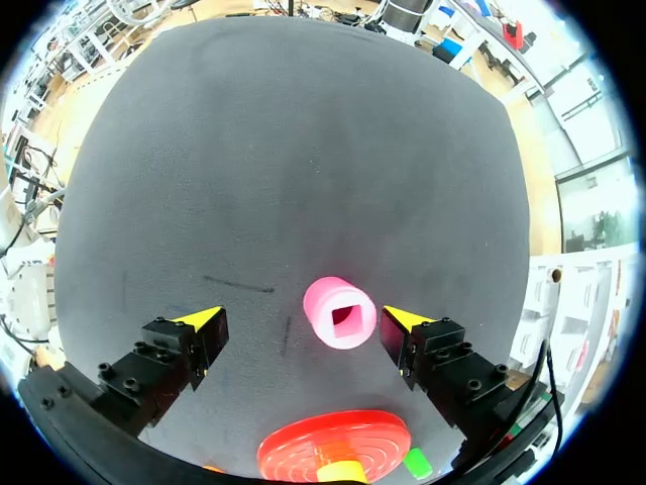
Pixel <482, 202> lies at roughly 6.8 in from the camera.
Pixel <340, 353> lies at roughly 6.0 in from the camera.
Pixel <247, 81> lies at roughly 6.5 in from the camera.
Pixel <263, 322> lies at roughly 5.9 in from the camera.
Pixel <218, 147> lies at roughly 6.2 in from the camera.
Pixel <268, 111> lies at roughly 6.5 in from the camera.
